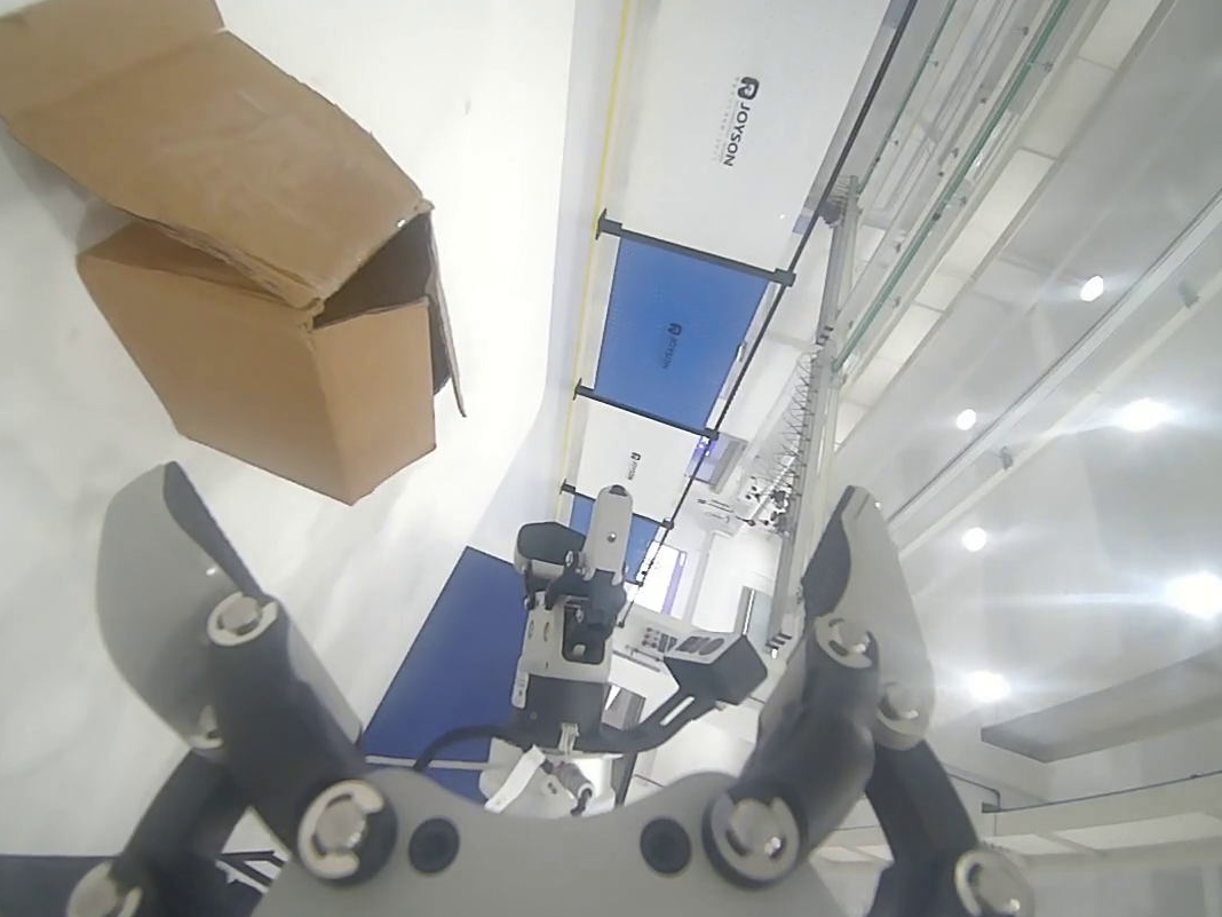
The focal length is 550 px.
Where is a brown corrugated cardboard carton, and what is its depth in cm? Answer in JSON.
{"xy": [284, 322], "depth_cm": 14.8}
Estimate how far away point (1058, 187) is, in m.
4.17
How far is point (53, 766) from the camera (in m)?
0.20
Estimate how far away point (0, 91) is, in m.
0.12
